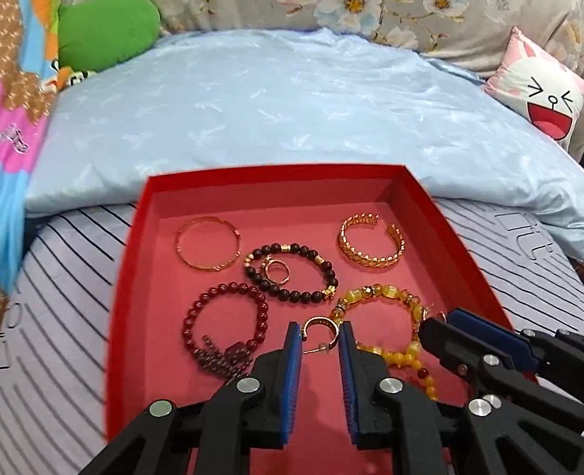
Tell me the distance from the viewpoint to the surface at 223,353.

6.9 inches

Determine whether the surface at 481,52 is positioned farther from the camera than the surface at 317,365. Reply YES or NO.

YES

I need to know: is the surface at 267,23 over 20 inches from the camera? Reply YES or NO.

YES

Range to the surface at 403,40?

32.1 inches

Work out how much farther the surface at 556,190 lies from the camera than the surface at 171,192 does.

3.5 inches

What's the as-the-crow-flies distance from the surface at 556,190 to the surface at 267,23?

36.1 inches

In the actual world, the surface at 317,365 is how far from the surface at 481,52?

46.9 inches

